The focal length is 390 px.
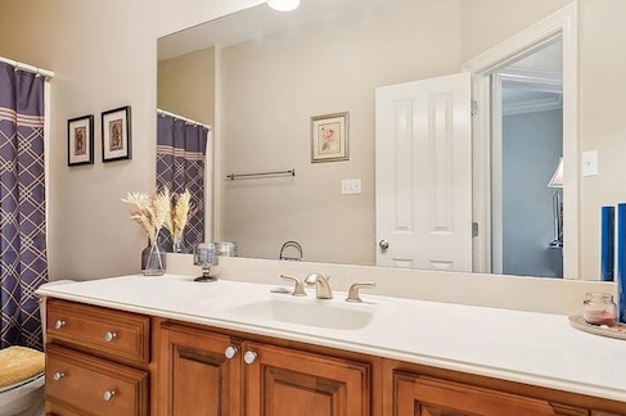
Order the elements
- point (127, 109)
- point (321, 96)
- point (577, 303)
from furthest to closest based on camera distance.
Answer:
point (127, 109) → point (321, 96) → point (577, 303)

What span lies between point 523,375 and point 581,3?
3.34 feet

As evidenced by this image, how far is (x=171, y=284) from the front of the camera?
1.54 metres

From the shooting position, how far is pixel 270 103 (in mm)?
1658

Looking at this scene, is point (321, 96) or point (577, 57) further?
point (321, 96)

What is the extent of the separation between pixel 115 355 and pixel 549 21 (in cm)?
164

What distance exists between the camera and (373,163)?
1467 mm

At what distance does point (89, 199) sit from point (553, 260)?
217cm

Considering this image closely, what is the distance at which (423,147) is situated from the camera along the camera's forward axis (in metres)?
1.39

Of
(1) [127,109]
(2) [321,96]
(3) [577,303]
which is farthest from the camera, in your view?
(1) [127,109]

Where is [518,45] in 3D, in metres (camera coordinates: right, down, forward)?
(0.61, -0.49, 1.26)

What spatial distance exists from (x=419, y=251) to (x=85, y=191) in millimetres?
1845

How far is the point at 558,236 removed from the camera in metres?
1.17

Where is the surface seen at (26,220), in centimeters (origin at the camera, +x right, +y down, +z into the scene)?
(-165, 7, 212)

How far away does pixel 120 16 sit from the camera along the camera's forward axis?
6.62ft

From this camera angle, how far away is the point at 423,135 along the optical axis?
139 cm

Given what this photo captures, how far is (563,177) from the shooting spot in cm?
117

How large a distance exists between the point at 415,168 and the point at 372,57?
45 centimetres

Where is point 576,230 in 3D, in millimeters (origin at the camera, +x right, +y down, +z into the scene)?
(715, 63, 1154)

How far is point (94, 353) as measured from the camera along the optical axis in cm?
126

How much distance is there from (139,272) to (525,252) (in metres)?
1.66

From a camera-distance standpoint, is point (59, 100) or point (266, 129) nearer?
point (266, 129)

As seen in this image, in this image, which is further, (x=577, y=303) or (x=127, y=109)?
(x=127, y=109)
